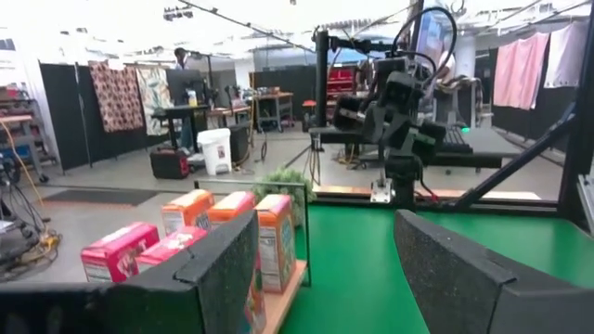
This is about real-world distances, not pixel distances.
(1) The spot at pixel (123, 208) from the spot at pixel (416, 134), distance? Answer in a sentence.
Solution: The estimated distance from the spot at pixel (416, 134) to the spot at pixel (123, 208) is 343 cm.
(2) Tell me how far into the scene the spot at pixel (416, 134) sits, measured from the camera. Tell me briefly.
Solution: The depth of the spot at pixel (416, 134) is 50 cm.
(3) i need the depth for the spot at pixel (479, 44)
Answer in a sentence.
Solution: The estimated depth of the spot at pixel (479, 44) from the camera is 524 cm.
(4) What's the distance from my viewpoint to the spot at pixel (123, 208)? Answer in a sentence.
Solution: The distance from the camera to the spot at pixel (123, 208) is 320 cm.
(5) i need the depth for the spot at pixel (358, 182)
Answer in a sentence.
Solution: Relative to the camera, the spot at pixel (358, 182) sits at a depth of 366 cm.
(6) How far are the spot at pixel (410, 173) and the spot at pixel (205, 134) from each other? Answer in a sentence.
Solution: The distance from the spot at pixel (410, 173) to the spot at pixel (205, 134) is 375 cm.
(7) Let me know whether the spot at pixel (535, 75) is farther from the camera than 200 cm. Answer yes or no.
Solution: yes
